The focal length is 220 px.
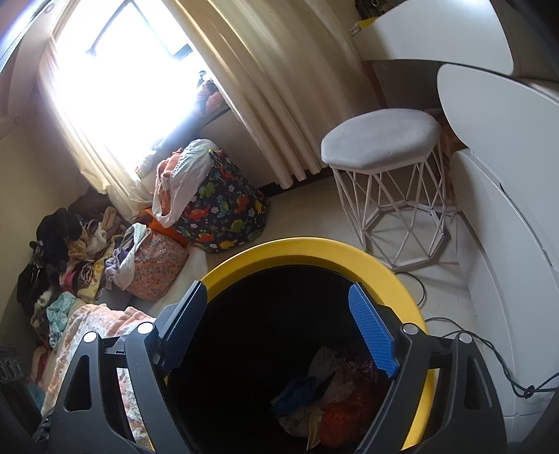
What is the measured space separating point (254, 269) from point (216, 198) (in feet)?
2.802

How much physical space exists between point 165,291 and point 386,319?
59.76 inches

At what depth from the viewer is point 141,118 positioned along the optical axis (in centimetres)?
161.3

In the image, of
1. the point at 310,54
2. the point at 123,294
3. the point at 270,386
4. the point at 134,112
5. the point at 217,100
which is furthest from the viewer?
the point at 134,112

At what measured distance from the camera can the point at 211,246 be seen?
3.935 ft

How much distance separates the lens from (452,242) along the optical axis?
53.5cm

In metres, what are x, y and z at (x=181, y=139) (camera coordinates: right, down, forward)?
(-0.604, -0.560, 1.158)

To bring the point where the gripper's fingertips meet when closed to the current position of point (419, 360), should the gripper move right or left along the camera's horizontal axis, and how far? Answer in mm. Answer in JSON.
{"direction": "right", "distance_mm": 48}

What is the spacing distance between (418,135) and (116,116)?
7.387 ft

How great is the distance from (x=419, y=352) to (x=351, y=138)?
0.559 metres

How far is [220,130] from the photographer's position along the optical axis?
1135 millimetres

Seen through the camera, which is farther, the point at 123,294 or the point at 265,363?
the point at 123,294

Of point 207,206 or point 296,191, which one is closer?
point 207,206

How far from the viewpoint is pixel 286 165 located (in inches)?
43.75

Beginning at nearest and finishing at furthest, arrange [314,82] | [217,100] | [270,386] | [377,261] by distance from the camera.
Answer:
[377,261]
[270,386]
[314,82]
[217,100]

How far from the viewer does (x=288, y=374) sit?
27.7cm

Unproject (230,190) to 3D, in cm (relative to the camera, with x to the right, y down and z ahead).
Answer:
(-24.3, -19.9, 107.0)

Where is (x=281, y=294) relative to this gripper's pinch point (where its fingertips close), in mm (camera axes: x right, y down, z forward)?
(2, 38, 107)

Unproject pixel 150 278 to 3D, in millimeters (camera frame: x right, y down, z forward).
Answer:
(-846, 327, 1216)

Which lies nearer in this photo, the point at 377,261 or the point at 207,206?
the point at 377,261

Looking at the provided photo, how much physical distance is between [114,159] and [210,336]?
5.572 feet

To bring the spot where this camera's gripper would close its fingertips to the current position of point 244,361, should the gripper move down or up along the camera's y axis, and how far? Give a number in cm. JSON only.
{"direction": "down", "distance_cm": 14.6}

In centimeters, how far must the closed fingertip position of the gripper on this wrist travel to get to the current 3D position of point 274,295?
11.7

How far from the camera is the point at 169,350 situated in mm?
70

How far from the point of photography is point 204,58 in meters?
0.726

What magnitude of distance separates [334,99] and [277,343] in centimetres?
98.9

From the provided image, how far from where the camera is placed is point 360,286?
4.09 inches
